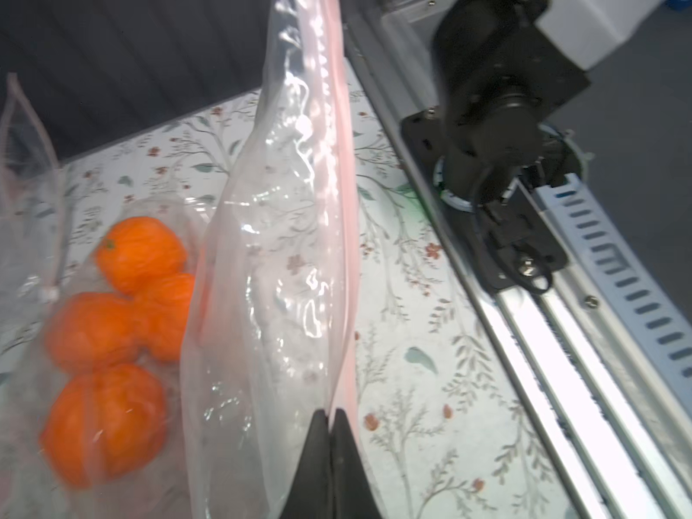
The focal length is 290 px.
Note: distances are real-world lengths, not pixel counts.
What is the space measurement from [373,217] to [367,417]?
167 millimetres

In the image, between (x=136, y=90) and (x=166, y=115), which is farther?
(x=166, y=115)

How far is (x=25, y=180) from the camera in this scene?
37.1 cm

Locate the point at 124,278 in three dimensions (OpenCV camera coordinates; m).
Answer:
(-0.189, 0.015, 0.237)

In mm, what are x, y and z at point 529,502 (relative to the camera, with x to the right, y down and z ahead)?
(120, 150, 200)

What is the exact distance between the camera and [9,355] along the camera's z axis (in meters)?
0.27

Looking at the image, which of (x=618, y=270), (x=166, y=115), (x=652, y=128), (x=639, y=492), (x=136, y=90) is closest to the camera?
(x=639, y=492)

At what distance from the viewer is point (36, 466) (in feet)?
0.76

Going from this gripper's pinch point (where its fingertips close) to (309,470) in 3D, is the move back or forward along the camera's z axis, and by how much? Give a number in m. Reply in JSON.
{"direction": "back", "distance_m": 0.026}

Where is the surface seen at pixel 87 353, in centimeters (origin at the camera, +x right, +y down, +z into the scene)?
(-20.0, 6.8, 21.2)

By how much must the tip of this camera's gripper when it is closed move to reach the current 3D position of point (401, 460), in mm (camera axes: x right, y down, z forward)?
(45, 86, 119)

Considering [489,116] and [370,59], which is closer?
[489,116]

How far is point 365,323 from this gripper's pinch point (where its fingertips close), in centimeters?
16.1

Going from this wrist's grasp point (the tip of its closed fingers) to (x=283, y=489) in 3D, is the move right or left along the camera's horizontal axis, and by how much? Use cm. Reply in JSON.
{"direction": "left", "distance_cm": 2.2}

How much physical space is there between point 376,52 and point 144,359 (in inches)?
16.59

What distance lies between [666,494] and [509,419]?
9.2 centimetres

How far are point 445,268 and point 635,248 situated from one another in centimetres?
15.2

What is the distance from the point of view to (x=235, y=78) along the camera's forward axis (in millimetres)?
436

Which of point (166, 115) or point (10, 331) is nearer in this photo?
point (10, 331)

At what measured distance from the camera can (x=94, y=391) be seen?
0.19 m

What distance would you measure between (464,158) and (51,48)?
496 millimetres

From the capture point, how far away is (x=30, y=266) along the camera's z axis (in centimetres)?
31.4

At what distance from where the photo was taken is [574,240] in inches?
10.38

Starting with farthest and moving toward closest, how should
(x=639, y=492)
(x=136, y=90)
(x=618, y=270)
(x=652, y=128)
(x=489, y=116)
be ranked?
(x=136, y=90)
(x=652, y=128)
(x=618, y=270)
(x=639, y=492)
(x=489, y=116)

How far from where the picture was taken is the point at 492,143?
0.19 meters

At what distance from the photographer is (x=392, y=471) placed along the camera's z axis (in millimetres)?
212

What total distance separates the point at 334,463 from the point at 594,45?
21.1cm
